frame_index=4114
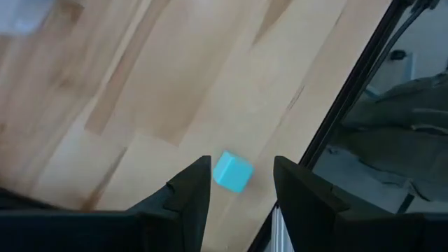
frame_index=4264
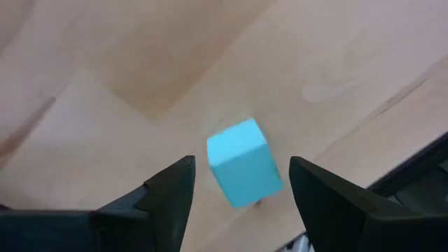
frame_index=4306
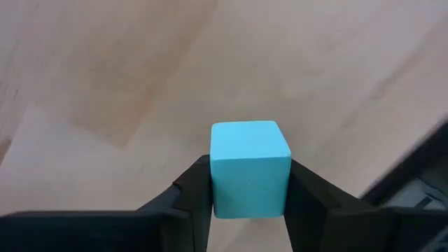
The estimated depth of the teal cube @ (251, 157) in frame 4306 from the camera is 80 mm.
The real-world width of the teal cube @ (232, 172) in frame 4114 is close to 42 mm.
